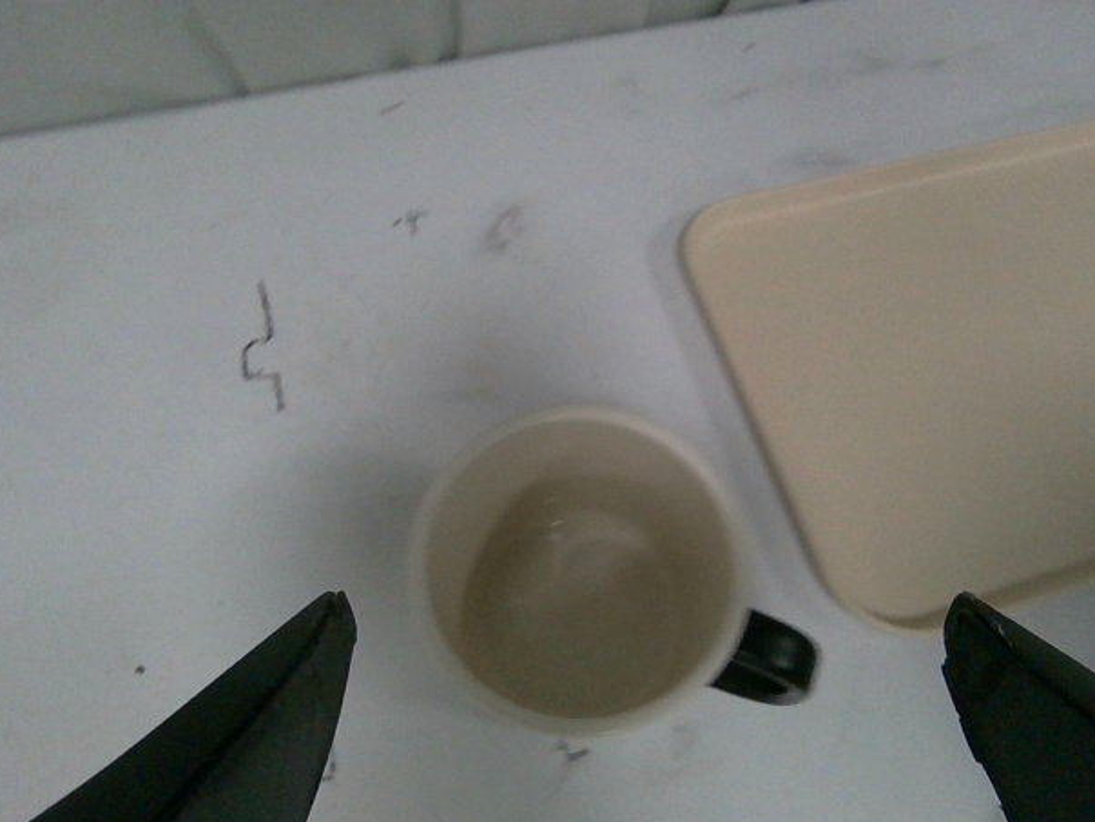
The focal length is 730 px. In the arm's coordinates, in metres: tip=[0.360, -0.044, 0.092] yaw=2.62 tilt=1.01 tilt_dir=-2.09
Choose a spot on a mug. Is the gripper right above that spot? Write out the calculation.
Mug: at (581, 585)
Spot straight below the gripper: (593, 705)
Error right in the picture ≈ -0.001 m
Error up in the picture ≈ 0.056 m
Picture right, in the arm's axes = (cos(yaw), sin(yaw)) = (cos(2.62), sin(2.62)) = (-0.867, 0.498)
Picture up, in the arm's axes = (-sin(yaw), cos(yaw)) = (-0.498, -0.867)
Move = error right * picture right + error up * picture up = -0.001 * (-0.867, 0.498) + 0.056 * (-0.498, -0.867) = (-0.027, -0.049) m
Target = tip + move = (0.360, -0.044) + (-0.027, -0.049) = (0.333, -0.093) m
Length of the move = sqrt((-0.027)^2 + (-0.049)^2) = 0.056 m
Lined up (within 0.02 m)? 0.056 >= 0.02, so no
